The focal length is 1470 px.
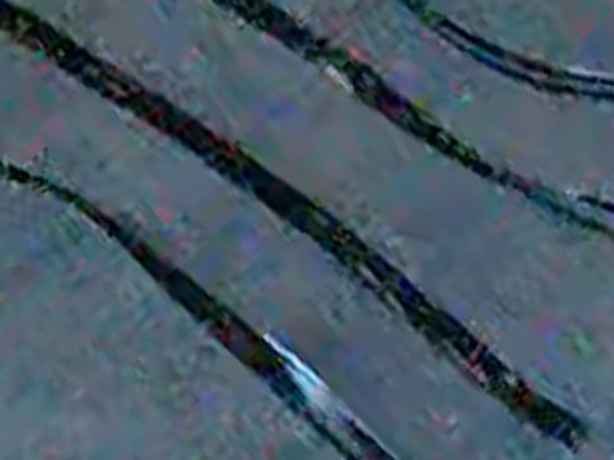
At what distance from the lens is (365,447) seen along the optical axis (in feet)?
2.04

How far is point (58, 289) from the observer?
66.1 centimetres

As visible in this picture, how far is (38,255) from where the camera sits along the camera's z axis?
0.67 meters

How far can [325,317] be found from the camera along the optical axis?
64.9 centimetres

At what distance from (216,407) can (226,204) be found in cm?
9.6

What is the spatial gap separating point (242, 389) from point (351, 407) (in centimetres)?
4.8

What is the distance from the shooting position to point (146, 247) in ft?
2.19

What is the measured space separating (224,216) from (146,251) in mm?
39

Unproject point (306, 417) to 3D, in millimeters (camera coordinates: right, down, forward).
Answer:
(0, 80, 630)

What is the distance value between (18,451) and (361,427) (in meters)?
0.15

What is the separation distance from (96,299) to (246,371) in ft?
0.25

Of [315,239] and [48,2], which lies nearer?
[315,239]

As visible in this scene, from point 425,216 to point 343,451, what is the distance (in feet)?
0.40

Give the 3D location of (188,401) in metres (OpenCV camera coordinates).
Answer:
(-0.051, 0.074, 0.639)

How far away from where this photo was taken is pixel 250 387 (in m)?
0.64

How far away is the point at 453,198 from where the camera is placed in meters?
0.68

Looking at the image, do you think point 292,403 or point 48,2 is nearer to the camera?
point 292,403

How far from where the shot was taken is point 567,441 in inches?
24.88

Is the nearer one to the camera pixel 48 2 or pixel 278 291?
pixel 278 291

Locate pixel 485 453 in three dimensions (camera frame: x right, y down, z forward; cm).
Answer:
(7.5, 9.4, 62.3)

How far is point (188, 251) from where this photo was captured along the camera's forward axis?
0.67 metres
